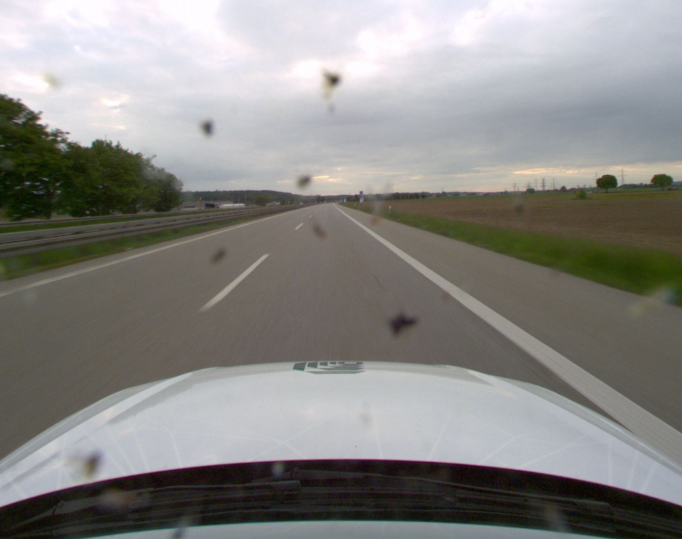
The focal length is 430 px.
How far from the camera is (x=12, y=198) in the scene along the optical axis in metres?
36.8

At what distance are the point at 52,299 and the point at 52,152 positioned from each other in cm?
3960

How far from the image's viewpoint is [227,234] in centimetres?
2190

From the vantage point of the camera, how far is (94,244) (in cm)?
1277

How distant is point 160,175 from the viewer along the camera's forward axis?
2845 inches

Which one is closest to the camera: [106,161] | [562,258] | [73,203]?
[562,258]

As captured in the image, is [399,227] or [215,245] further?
[399,227]

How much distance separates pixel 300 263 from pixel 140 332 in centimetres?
591

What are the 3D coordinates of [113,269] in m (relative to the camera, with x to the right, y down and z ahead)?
(-5.63, -0.03, 10.53)

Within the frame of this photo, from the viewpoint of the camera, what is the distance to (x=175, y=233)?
2020 centimetres

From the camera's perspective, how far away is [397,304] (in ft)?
21.7

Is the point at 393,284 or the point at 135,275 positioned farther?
the point at 135,275

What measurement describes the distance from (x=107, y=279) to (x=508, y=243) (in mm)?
10908

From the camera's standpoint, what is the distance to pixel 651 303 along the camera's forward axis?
6.63m

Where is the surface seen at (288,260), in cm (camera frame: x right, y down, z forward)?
(-147, -28, 1174)

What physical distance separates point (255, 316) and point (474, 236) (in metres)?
11.9

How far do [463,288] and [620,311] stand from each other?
2.34 meters

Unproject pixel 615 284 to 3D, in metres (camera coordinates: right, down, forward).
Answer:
(4.77, 0.20, 7.86)

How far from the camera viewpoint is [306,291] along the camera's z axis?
25.0 feet

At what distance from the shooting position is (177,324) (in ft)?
18.6

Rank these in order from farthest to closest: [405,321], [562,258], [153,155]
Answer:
1. [153,155]
2. [562,258]
3. [405,321]

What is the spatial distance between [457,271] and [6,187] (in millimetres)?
41054
